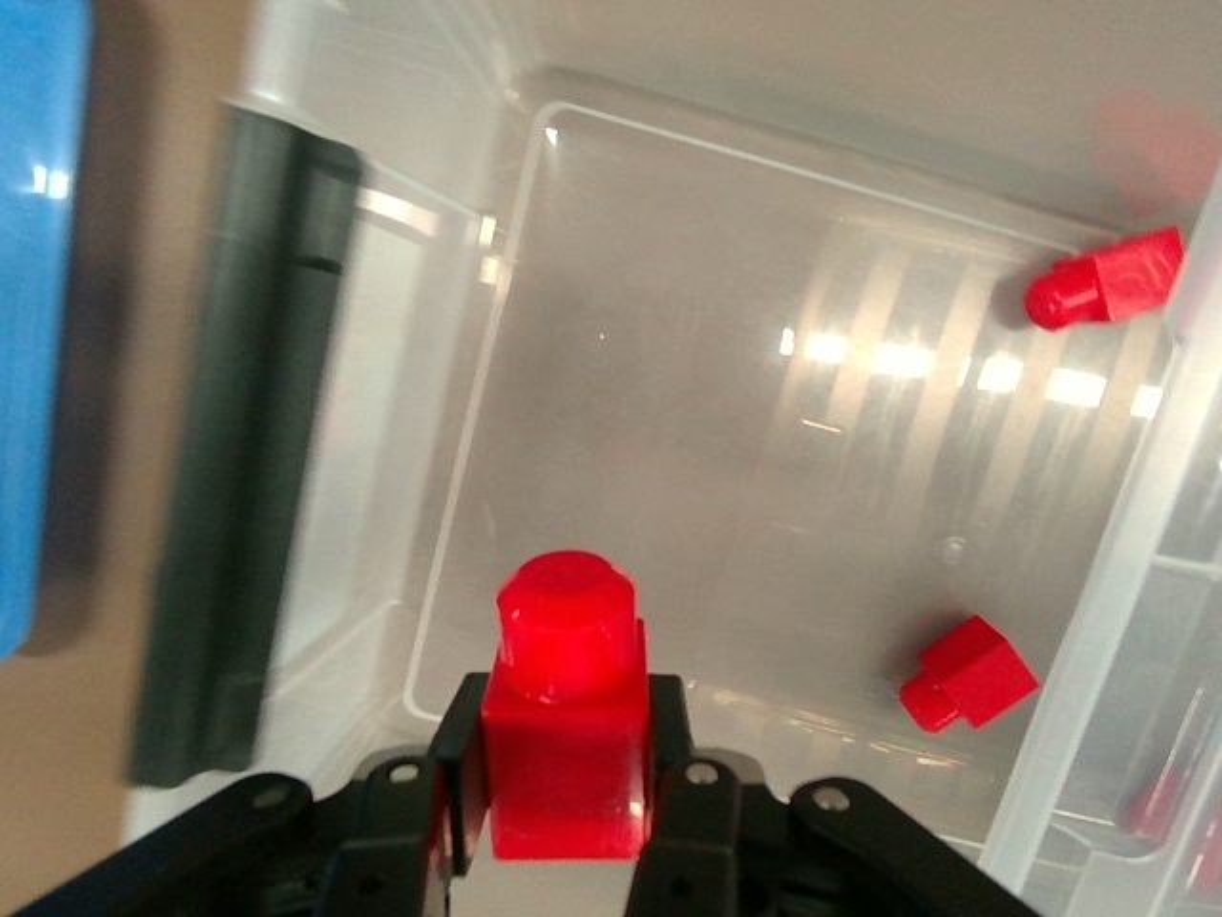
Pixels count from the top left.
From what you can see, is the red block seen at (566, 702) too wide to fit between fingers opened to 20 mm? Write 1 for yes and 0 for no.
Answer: 1
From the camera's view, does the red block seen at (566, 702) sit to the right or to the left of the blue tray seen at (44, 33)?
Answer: Right
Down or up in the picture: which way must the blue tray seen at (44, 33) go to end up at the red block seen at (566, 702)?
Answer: Down
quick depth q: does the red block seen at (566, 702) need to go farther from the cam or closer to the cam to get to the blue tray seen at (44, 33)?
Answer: Farther
